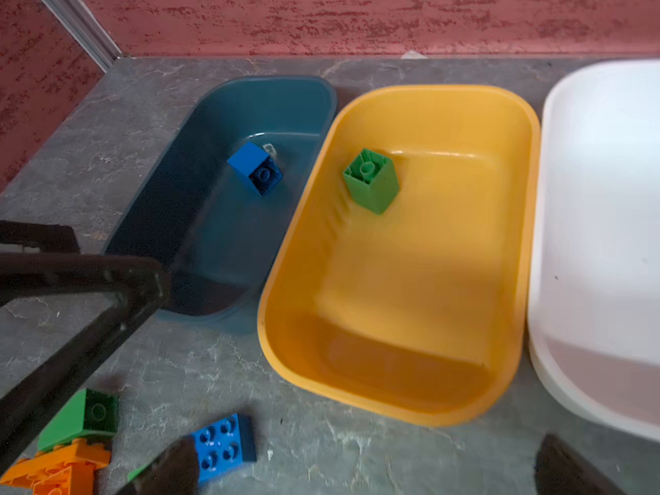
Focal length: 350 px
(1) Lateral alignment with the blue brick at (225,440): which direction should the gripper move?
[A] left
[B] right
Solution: [A]
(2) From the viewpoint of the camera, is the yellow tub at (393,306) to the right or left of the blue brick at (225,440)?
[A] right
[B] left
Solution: [A]
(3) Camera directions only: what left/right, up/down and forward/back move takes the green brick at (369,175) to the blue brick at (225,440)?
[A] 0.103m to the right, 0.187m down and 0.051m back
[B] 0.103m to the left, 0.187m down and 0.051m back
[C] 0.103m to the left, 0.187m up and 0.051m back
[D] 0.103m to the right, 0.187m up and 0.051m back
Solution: [B]
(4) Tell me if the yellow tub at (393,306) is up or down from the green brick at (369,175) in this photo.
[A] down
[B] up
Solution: [A]
